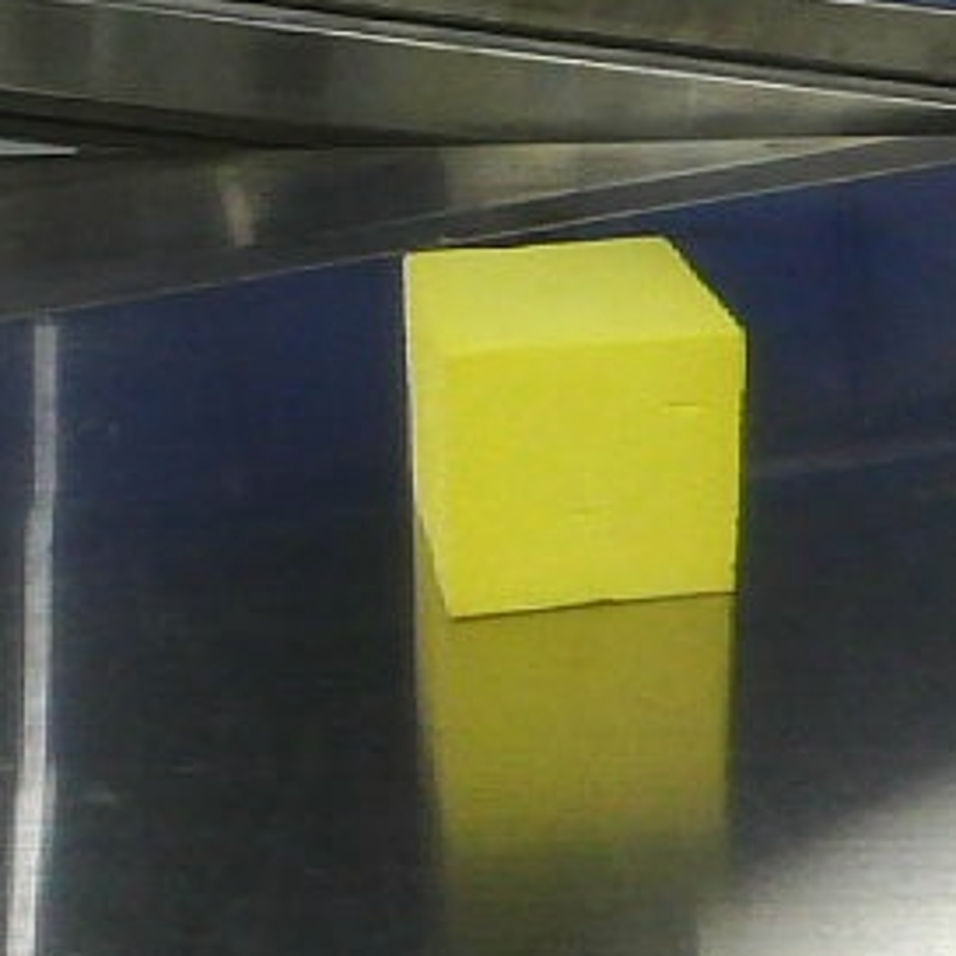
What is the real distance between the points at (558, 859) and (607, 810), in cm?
1.5
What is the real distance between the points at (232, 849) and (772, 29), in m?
0.512
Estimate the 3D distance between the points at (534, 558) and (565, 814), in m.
0.063
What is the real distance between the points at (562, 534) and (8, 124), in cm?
48.7
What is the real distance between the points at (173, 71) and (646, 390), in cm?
39.3
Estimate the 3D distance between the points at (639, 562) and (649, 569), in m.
0.003
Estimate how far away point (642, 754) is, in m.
0.373
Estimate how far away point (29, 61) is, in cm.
66.9
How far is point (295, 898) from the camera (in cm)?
28.0
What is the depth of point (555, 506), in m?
0.347
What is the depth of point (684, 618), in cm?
36.1
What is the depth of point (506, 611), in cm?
35.3
